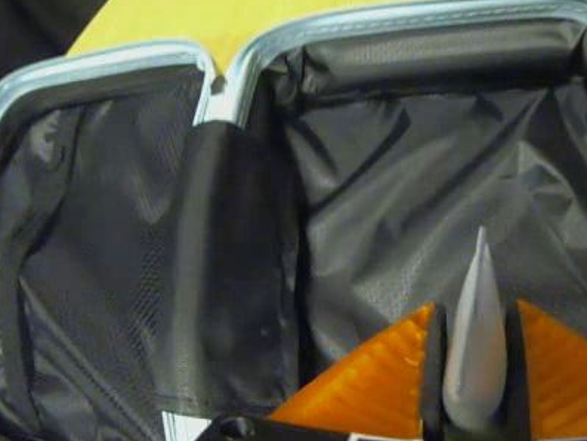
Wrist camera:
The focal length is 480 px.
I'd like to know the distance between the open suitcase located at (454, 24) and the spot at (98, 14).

42.4 centimeters

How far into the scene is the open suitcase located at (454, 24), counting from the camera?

23.2 centimeters

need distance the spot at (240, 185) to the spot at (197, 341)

8.6 centimeters

